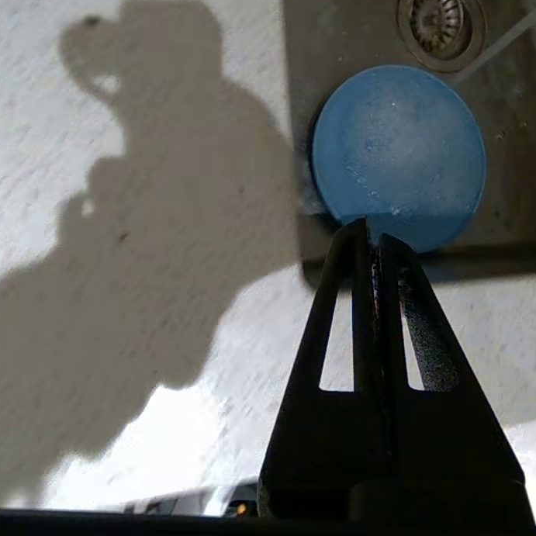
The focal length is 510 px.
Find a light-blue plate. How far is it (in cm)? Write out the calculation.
Pixel: (399, 157)
Edges: (312, 129), (485, 180)
Size in the image = sqrt((485 - 312)^2 + (180 - 129)^2) = 180 px
Actual size: about 20.0 cm
Depth = focal length * actual size / size in the image = 510 * 20.0 / 180 = 56.7 cm
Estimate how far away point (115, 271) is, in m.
0.261
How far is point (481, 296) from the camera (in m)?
0.331
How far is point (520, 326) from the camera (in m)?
0.339
